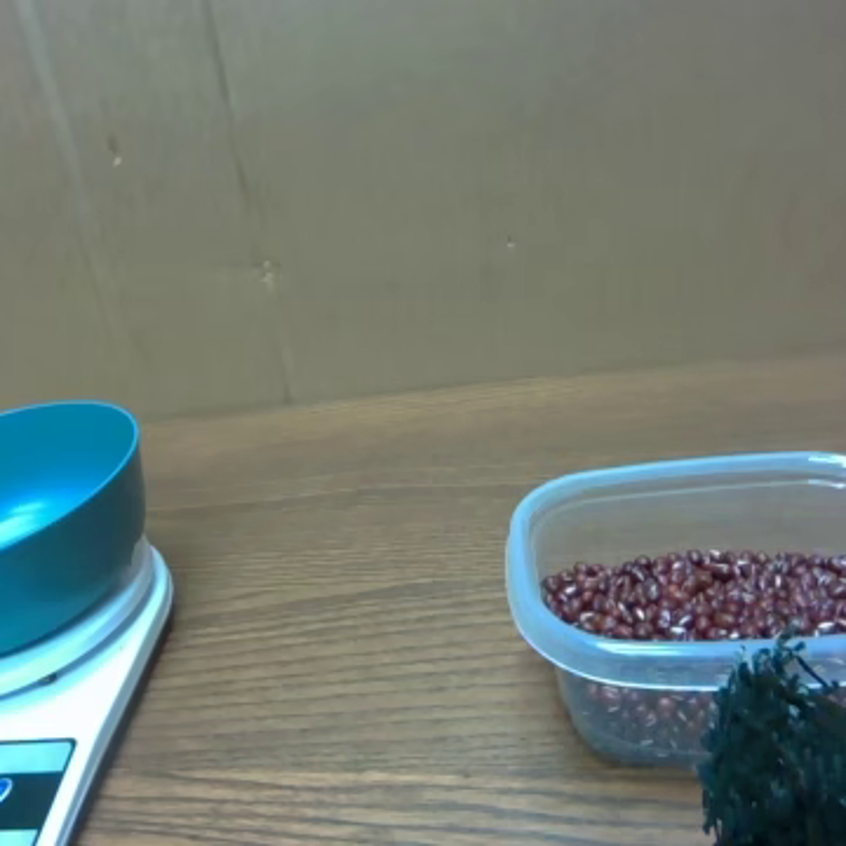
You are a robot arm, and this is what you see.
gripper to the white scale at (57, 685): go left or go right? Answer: Left
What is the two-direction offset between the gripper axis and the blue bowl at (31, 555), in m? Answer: Left 0.136 metres and down 0.114 metres
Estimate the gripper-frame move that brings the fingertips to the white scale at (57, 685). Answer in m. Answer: Left 0.136 metres, down 0.184 metres and forward 0.193 metres
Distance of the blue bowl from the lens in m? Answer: 0.320 metres
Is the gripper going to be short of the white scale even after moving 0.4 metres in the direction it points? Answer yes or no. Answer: No
